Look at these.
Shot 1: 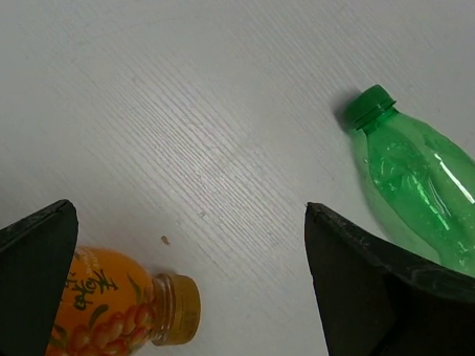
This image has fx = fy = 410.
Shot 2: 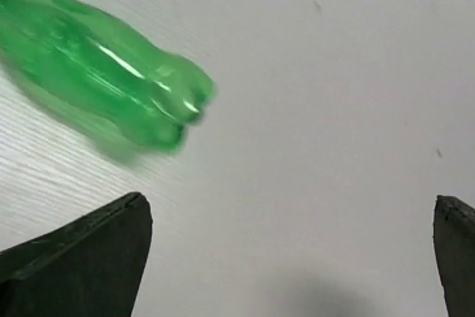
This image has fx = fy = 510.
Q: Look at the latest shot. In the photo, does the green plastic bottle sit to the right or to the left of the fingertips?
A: left
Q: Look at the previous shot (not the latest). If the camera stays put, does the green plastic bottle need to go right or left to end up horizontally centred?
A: left
